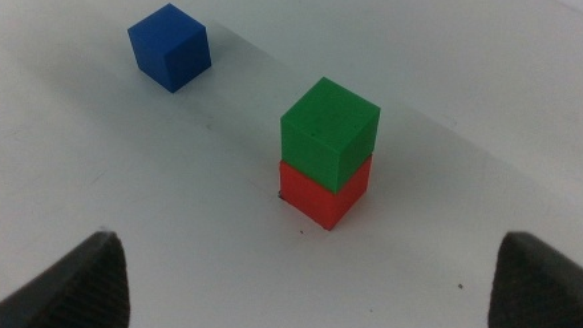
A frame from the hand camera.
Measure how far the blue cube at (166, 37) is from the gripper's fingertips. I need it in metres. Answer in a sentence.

The distance separating the blue cube at (166, 37) from the fingertips is 0.442 m.

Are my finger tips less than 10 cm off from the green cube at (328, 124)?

No

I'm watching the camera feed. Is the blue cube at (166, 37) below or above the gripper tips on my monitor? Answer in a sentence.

The blue cube at (166, 37) appears above the gripper tips in the image.

